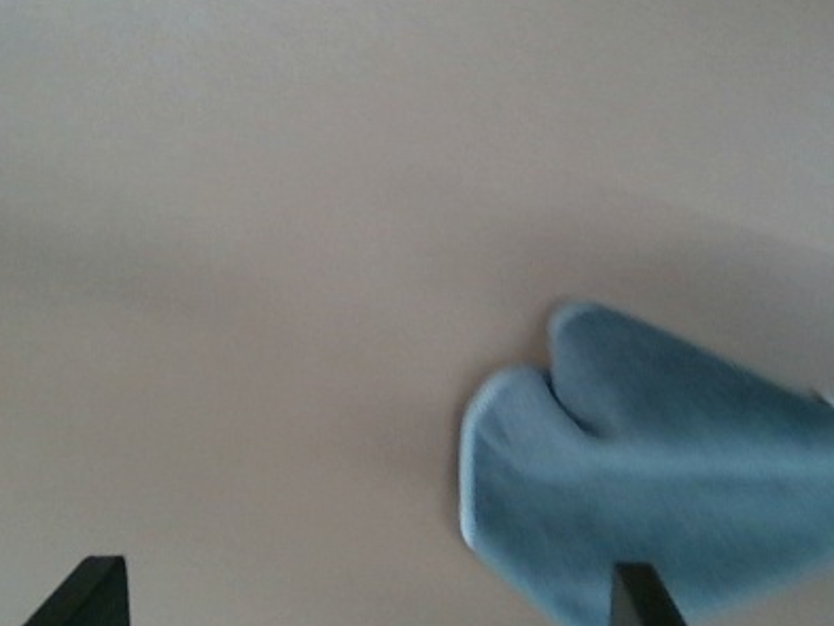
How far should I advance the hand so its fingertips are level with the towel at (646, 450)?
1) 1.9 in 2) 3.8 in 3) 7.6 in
3
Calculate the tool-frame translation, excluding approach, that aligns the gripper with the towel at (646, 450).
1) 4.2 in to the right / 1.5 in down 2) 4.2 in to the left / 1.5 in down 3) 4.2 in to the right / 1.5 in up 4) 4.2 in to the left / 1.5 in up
1
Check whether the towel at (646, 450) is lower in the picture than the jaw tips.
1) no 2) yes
1
